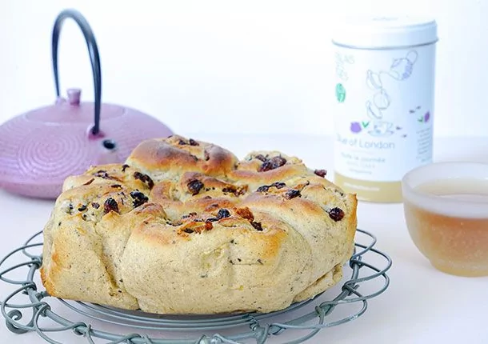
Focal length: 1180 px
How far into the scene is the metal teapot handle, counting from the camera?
96.5 cm
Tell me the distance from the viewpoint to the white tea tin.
92.3 cm
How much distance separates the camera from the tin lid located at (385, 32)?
90.2 cm
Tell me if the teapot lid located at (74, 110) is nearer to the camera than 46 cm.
No
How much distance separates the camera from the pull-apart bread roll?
72.0 cm
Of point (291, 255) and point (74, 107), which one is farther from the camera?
Point (74, 107)
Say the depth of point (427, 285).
80.8 cm
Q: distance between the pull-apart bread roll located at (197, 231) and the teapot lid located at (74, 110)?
32.4 cm
